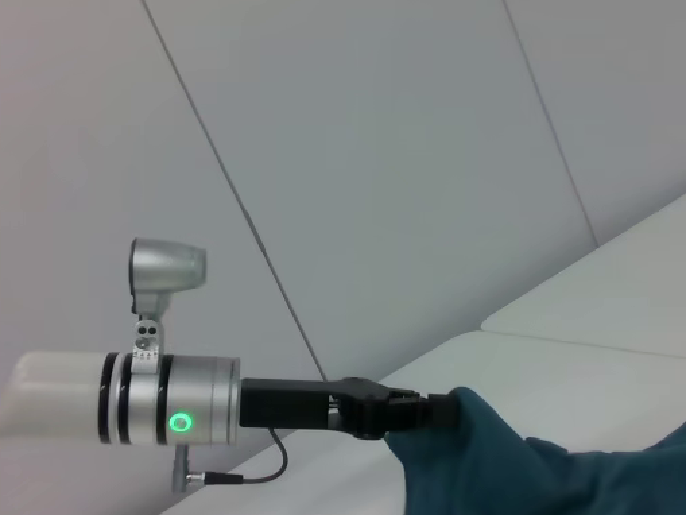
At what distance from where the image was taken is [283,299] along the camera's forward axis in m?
0.888

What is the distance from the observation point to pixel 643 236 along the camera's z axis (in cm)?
95.4

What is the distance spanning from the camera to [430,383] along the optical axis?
0.815 meters

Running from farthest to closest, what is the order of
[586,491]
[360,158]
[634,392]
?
[360,158] > [634,392] > [586,491]

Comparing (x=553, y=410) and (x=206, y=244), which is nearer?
(x=553, y=410)

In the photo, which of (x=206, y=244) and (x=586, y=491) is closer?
(x=586, y=491)

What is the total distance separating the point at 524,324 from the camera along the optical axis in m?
0.856

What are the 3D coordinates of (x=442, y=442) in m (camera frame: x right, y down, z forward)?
(0.063, 0.117, 0.513)

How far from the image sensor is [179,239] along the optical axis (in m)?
0.837

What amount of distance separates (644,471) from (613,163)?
631 millimetres

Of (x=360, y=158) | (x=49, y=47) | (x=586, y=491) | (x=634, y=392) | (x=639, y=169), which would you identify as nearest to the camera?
(x=586, y=491)

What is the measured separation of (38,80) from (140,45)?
0.333ft

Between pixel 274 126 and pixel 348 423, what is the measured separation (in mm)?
435

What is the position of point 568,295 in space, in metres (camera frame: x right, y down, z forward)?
(0.242, 0.041, 0.877)

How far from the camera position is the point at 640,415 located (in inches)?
22.58

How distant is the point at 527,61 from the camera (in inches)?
38.03

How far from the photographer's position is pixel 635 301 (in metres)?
0.780

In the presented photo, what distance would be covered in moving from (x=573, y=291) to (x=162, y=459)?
471 millimetres

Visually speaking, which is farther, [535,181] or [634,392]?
[535,181]

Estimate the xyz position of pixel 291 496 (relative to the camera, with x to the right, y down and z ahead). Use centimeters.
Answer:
(-4.5, 20.9, 71.1)

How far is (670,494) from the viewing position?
44.1cm

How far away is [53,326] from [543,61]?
0.624 meters

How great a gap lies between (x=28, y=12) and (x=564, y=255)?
65.0cm
